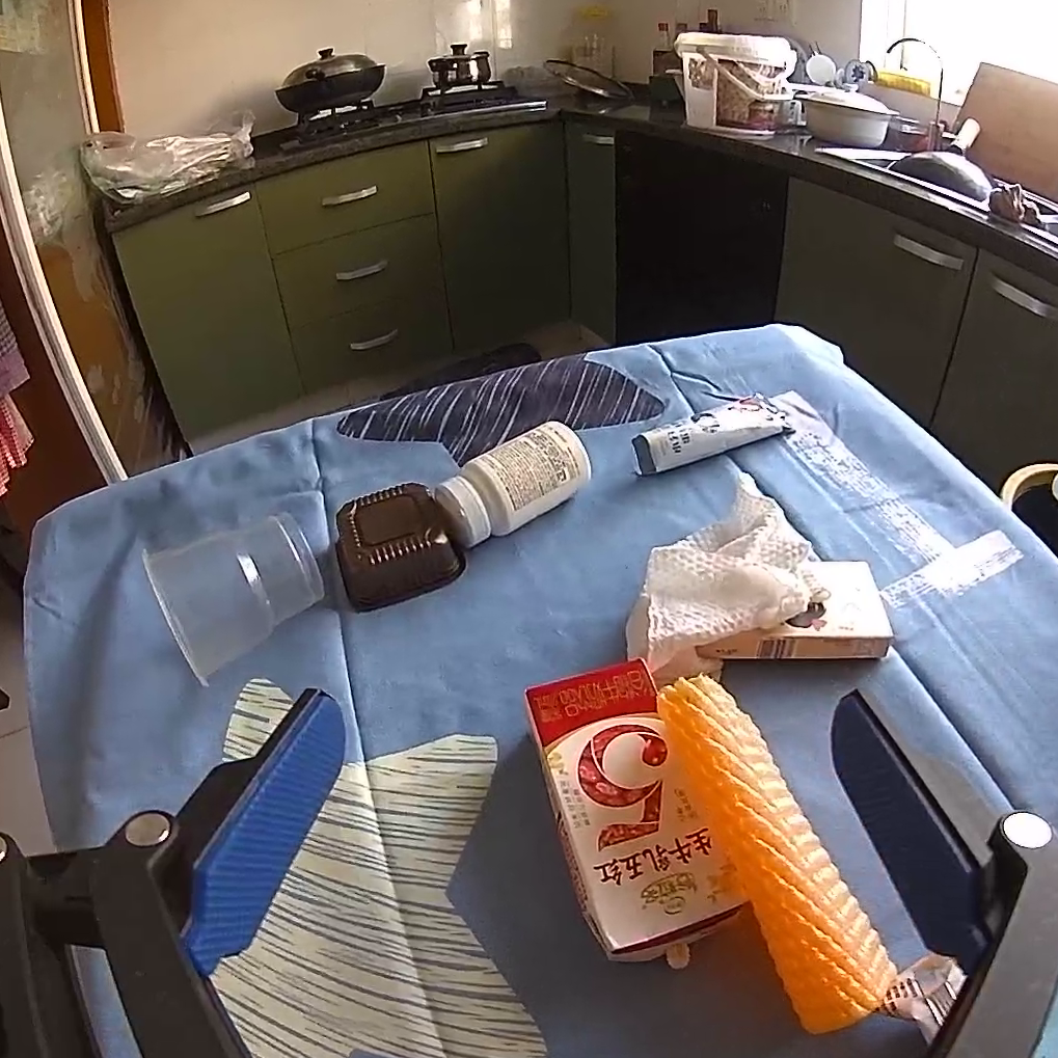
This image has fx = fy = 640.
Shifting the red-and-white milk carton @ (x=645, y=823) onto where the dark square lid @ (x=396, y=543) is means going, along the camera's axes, 12.2 cm left, 9.8 cm up and 11.7 cm forward.
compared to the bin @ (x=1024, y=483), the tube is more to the left in this shot.
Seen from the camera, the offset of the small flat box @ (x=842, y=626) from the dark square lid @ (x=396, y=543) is 22.6 cm right, 4.0 cm down and 3.7 cm back.
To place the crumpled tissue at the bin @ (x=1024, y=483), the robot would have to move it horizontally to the right in the image.
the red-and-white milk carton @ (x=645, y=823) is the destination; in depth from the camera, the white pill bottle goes closer
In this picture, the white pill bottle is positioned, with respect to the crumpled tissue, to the left.
